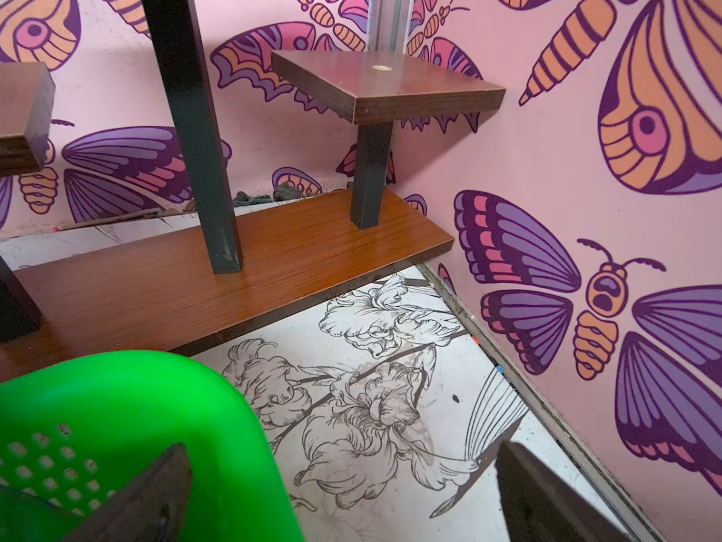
Determine whether the green basket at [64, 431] is within 200 millimetres of the end-effector fingertips.
a. Yes b. No
a. Yes
